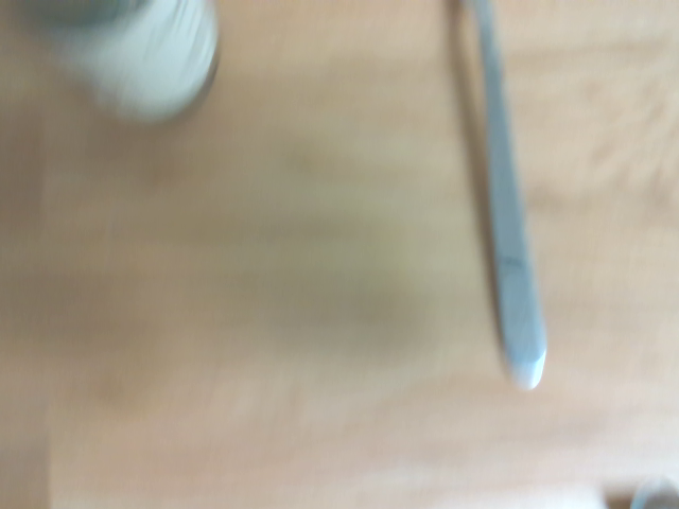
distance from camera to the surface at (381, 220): 8.9 in.
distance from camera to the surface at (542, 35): 9.0 in.
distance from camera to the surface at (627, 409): 8.6 in.
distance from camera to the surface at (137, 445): 8.6 in.
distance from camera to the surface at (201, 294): 8.8 in.
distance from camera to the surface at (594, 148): 8.9 in.
